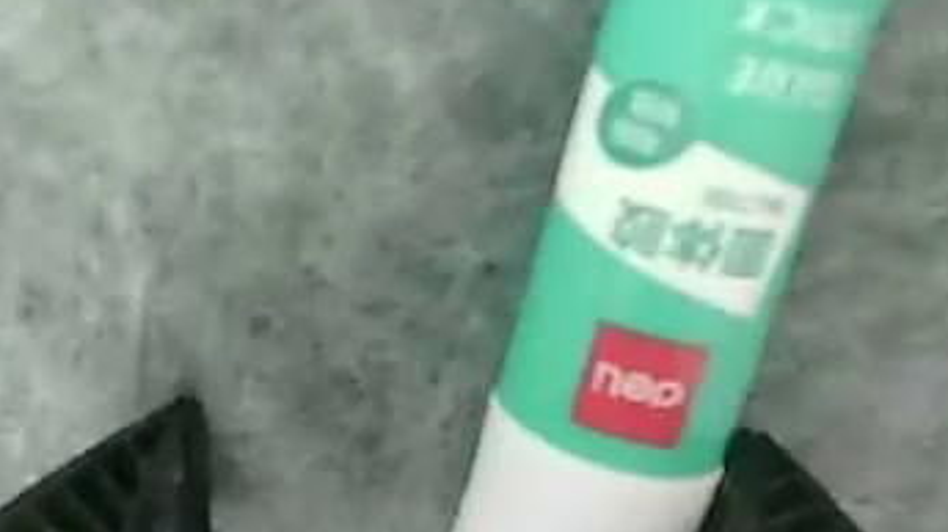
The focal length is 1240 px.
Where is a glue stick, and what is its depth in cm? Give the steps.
Position in the image: (698, 141)
Opposite edges: (570, 122), (812, 208)
Size in pixels = sqrt((812 - 570)^2 + (208 - 122)^2) = 257 px
Real size: about 2.0 cm
Distance = focal length * real size / size in pixels = 1240 * 2.0 / 257 = 9.6 cm
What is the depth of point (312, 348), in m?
0.118
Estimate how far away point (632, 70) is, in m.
0.098
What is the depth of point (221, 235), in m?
0.114
